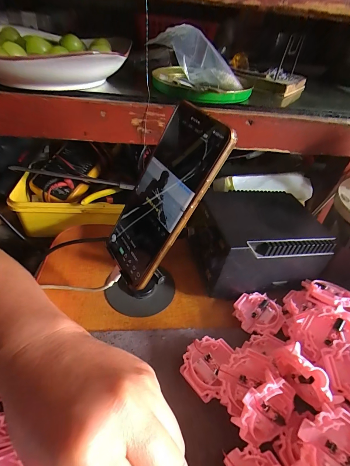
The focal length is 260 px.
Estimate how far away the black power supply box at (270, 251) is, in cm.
33.3
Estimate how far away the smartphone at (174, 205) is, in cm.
23.9
